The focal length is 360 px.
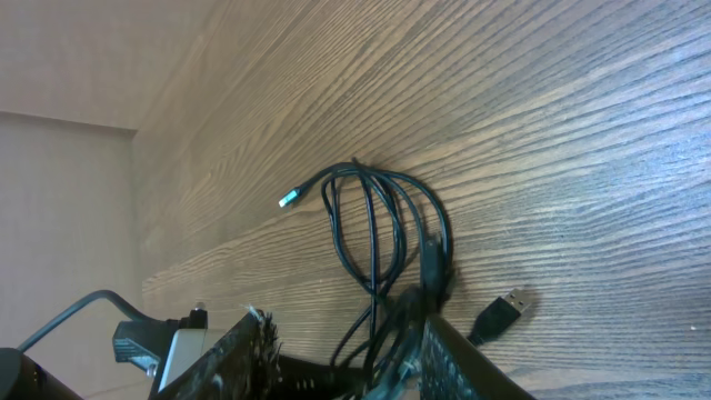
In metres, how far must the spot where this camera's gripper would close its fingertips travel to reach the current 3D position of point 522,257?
0.175

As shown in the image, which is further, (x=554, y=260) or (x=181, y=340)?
(x=554, y=260)

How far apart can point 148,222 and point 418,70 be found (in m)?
0.779

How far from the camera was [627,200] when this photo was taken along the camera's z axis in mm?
193

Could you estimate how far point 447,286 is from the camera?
10.66 inches

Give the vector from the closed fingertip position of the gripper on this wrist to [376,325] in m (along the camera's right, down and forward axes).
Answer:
(0.021, 0.077, 0.222)

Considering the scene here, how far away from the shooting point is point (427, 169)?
0.935 feet

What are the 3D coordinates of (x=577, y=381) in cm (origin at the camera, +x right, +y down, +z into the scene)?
(13.1, 10.7, 20.9)

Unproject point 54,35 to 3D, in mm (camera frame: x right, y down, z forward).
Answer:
(-484, -265, 581)

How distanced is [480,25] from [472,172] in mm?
105

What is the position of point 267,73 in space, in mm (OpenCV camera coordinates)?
(-110, -159, 461)

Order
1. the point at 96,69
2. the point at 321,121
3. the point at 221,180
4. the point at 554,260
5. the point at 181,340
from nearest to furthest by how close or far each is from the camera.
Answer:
1. the point at 181,340
2. the point at 554,260
3. the point at 321,121
4. the point at 221,180
5. the point at 96,69

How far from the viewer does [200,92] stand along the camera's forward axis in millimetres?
621

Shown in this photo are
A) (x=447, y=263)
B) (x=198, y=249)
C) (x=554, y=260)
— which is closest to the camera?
(x=554, y=260)

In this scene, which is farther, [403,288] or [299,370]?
[403,288]

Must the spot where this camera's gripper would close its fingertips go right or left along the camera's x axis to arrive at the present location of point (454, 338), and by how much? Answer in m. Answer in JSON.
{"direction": "right", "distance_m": 0.022}

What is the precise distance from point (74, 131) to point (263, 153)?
2.280 feet

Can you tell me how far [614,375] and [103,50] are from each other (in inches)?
31.96

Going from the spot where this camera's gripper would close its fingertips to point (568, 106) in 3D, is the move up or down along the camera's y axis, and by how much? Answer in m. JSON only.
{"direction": "up", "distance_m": 0.090}

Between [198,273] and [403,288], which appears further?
[198,273]

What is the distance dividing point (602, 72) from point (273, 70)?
35.7cm

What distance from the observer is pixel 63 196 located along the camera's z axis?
32.06 inches

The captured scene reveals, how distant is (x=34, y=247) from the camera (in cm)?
75.6

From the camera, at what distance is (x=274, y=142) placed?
17.55 inches

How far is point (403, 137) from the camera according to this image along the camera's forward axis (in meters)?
0.302

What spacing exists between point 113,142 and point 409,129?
0.907m

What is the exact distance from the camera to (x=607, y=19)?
200mm
